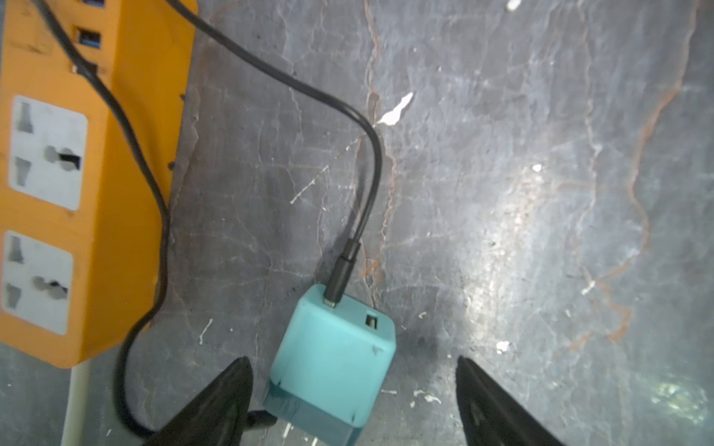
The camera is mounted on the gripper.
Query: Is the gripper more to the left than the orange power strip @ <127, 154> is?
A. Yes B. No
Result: B
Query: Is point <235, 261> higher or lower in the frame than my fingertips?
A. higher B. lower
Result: A
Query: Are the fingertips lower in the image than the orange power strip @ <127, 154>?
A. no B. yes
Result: B
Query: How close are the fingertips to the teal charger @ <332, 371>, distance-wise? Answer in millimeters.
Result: 11 mm.
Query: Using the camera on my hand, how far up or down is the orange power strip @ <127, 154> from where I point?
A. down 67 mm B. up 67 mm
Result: B
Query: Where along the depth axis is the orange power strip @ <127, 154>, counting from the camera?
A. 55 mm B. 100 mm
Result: B
